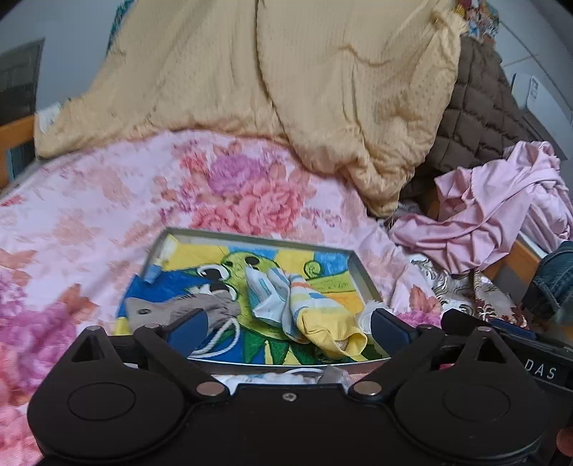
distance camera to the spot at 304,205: 59.1 cm
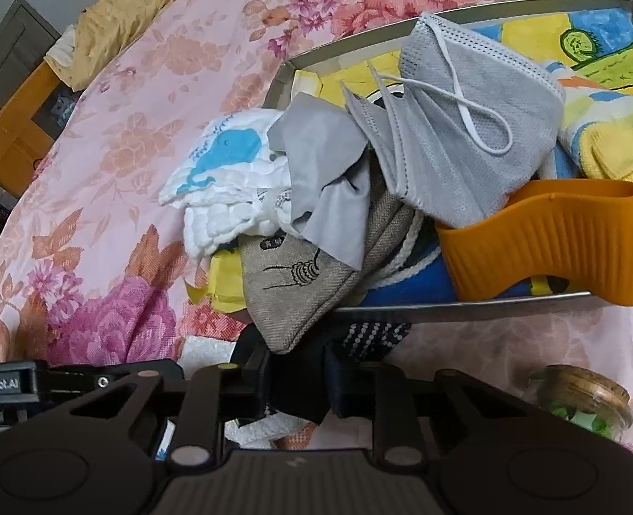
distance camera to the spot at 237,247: 21.1 cm
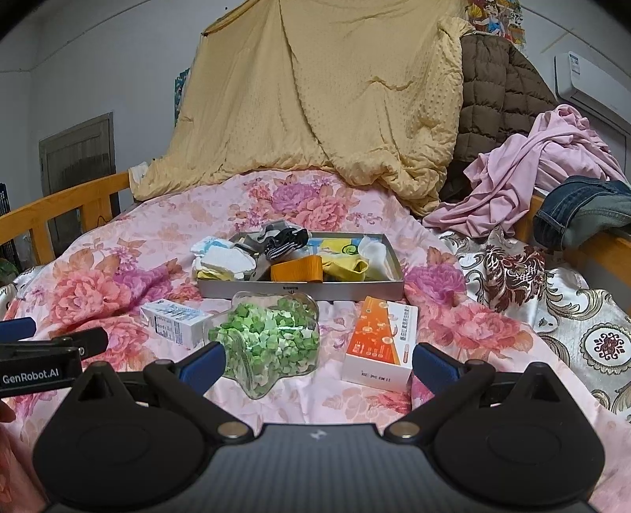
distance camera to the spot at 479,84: 64.4 cm
